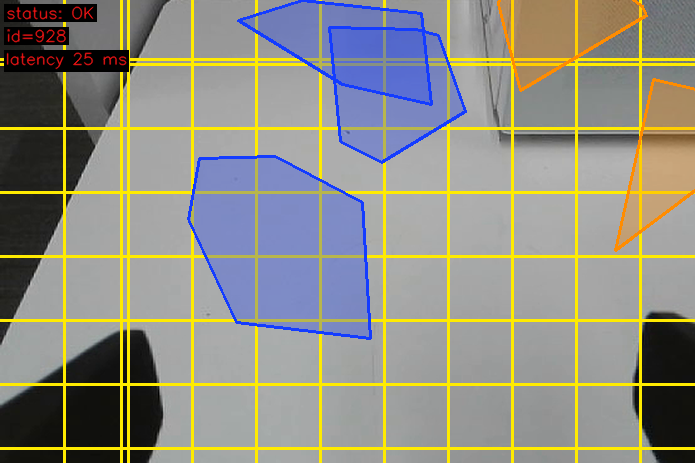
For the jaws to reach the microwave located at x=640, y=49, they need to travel 0.181 m to the right, 0.046 m up and 0.373 m forward.
